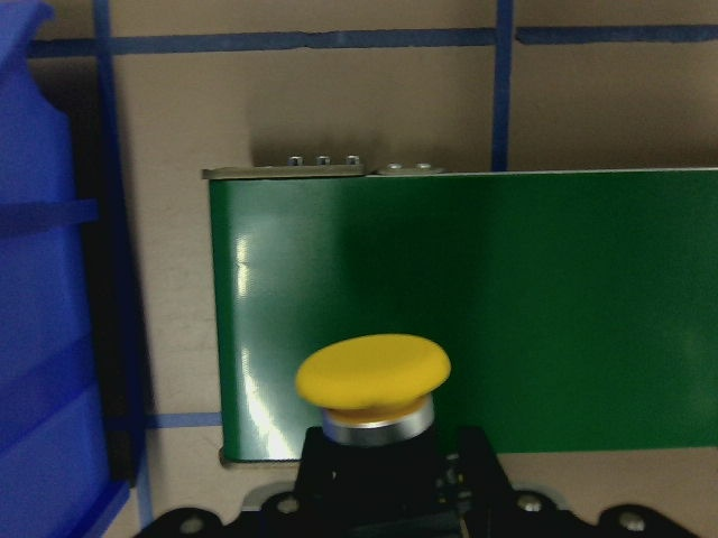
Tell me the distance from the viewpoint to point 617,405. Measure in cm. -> 27.5 centimetres
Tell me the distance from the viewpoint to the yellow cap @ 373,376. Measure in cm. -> 13.1 centimetres
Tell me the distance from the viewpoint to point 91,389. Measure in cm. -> 32.6 centimetres
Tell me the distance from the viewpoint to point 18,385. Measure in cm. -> 26.3 centimetres
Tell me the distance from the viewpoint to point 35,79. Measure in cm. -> 31.3 centimetres
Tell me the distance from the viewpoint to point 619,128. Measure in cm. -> 32.4 centimetres
